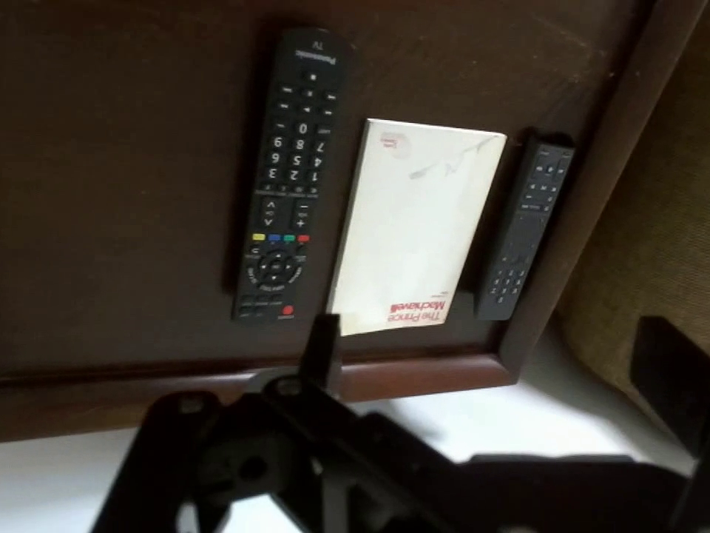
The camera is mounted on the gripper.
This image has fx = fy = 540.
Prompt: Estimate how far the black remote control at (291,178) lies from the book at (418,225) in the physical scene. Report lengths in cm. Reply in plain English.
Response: They're about 12.8 centimetres apart.

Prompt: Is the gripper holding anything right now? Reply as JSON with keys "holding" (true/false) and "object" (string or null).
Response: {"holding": false, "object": null}

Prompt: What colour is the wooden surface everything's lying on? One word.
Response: Brown

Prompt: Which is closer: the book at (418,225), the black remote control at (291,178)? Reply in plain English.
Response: The black remote control is closer to the camera.

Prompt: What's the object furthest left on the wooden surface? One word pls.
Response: Remote

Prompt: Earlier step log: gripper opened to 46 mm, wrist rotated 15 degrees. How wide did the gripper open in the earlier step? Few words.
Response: 46 mm

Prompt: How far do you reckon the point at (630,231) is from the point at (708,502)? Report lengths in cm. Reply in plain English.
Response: It's about 64.0 centimetres.

